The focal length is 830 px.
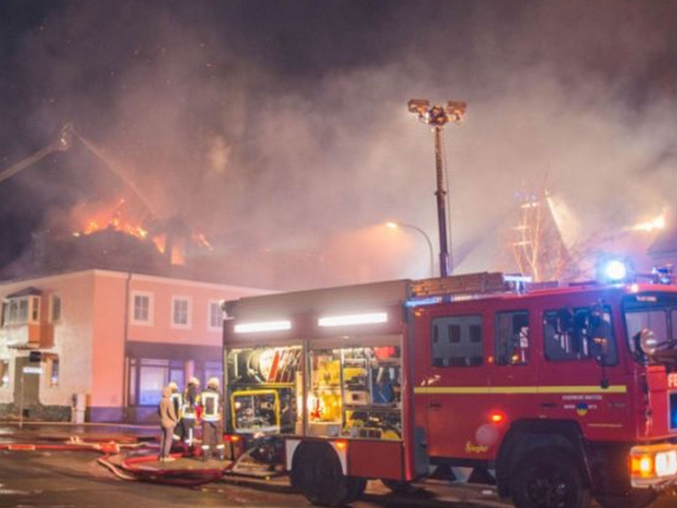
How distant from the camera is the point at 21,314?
3842 centimetres

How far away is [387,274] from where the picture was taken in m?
54.5

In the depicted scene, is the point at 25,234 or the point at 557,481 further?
the point at 25,234

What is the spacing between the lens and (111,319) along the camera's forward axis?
3568 cm

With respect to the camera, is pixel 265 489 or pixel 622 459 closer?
pixel 622 459

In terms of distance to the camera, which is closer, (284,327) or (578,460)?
(578,460)

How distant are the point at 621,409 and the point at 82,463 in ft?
39.0

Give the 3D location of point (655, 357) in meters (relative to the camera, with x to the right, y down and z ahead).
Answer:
(3.37, 1.11, 8.81)

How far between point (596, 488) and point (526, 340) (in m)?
1.80

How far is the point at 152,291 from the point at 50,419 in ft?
23.1

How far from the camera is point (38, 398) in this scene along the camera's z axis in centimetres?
3752

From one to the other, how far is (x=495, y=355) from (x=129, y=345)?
28498mm

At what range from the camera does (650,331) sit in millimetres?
8773

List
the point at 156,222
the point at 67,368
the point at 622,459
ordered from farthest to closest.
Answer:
the point at 156,222 → the point at 67,368 → the point at 622,459

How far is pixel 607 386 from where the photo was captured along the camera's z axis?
8.85 m

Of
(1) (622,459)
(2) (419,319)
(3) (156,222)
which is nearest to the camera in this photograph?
(1) (622,459)

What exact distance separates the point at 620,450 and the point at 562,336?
140cm

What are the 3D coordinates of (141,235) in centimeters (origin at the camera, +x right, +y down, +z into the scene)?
(-1209, -114, 5104)

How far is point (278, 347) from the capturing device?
12.5 metres

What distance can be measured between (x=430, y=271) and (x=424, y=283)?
1345 centimetres

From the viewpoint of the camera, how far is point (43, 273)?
3854cm

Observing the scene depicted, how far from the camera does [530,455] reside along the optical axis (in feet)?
30.8

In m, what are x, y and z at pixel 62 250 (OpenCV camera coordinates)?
(-13.97, -0.15, 42.03)
